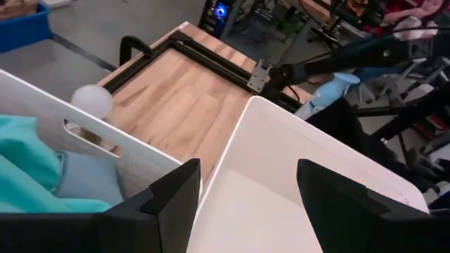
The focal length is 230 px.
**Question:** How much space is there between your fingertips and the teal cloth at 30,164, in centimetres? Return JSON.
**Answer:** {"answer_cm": 20}

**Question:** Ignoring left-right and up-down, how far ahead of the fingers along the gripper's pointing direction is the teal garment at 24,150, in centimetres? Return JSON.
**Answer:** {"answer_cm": 8}

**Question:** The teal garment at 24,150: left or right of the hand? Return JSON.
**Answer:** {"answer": "left"}

